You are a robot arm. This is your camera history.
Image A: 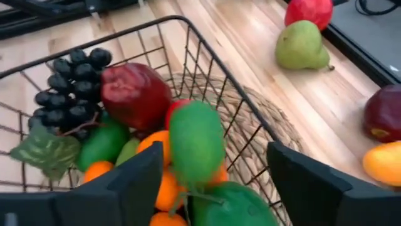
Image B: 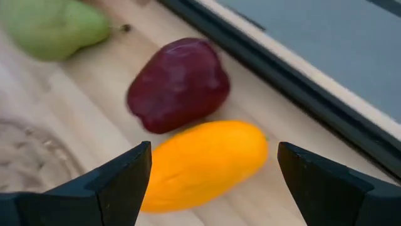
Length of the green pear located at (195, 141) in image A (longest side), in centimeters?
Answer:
7.0
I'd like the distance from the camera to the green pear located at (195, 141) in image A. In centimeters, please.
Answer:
15.0
